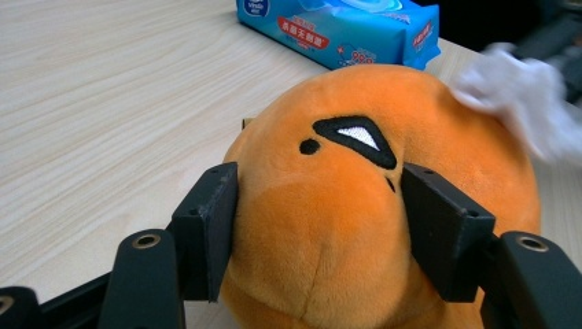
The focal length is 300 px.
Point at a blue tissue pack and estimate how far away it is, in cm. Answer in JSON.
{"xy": [346, 32], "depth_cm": 26.8}
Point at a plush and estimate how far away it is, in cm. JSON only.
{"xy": [324, 272], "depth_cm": 6.9}
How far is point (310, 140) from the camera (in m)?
0.08
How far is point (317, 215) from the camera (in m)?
0.07
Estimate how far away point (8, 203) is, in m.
0.15
